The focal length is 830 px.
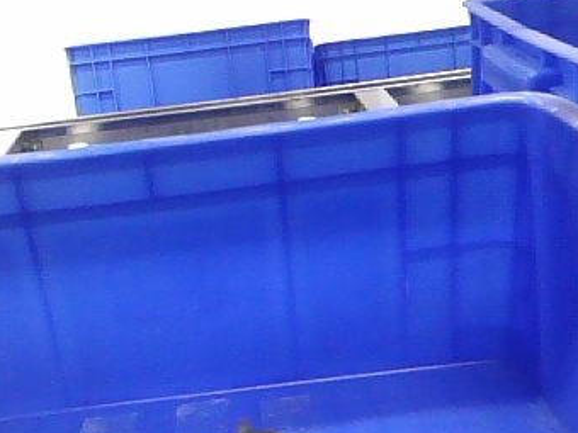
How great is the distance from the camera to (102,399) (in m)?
0.480

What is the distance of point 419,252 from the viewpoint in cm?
46.5

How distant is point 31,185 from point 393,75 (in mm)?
1324

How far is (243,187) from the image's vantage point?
0.441 m

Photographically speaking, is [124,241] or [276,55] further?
[276,55]

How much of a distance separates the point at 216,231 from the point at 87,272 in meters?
0.075

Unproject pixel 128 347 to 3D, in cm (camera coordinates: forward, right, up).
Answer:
(46.9, -9.2, -7.5)

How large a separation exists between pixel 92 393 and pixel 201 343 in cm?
7.2

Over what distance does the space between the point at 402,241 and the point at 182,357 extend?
0.141 m

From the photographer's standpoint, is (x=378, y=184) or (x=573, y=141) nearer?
(x=573, y=141)

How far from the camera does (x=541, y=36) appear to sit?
1.911 feet

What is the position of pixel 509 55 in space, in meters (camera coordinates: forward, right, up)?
(0.623, 0.157, 0.115)

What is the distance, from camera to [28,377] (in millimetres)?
470

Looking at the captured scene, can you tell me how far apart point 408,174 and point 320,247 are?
6.1 cm

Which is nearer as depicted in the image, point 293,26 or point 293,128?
point 293,128

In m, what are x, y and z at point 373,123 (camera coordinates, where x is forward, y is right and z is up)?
(0.437, 0.043, 0.048)

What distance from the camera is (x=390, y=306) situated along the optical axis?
47.5 cm

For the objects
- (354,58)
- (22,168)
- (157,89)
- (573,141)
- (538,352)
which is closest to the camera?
(573,141)

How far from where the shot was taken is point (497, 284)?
47.5 cm

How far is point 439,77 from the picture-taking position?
43.44 inches

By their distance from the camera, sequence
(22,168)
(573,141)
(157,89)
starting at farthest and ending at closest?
(157,89)
(22,168)
(573,141)

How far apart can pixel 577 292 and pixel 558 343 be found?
37mm

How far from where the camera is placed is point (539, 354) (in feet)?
1.495
